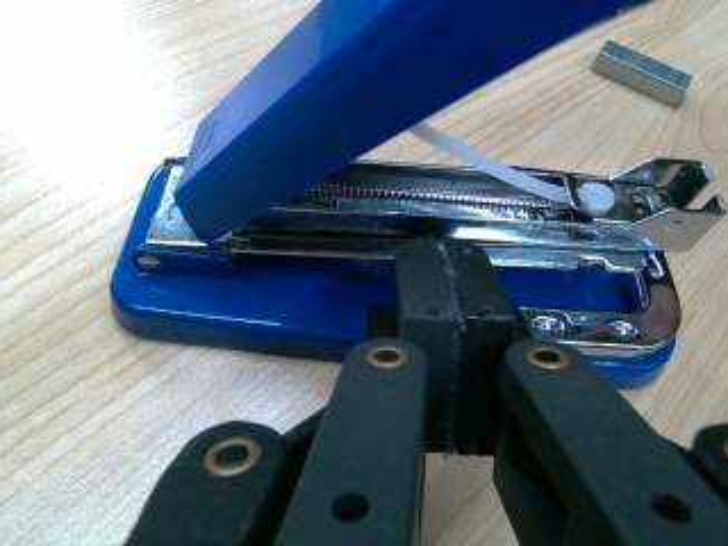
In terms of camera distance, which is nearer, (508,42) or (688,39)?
(508,42)

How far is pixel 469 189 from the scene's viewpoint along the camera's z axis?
10.4 cm

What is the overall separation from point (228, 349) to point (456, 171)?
65mm

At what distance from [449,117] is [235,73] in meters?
0.075

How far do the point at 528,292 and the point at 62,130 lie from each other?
14.0 cm

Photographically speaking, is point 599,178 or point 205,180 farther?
point 599,178

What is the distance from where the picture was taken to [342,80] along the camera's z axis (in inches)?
2.67

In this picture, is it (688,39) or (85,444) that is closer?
(85,444)

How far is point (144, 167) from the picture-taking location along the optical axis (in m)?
0.144

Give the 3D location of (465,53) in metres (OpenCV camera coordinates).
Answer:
(0.013, -0.028, 0.062)

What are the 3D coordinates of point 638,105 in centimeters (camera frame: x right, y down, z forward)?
(10.6, -6.5, 18.5)

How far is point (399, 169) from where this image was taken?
10.9 centimetres

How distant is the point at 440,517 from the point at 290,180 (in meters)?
0.072

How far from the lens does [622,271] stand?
0.120m

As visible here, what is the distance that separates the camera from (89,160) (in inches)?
5.65

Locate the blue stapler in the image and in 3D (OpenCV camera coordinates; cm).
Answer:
(383,283), at (0.5, 0.2, 11.3)

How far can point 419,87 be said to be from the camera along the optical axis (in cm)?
6.7

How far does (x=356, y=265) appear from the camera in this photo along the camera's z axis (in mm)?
116
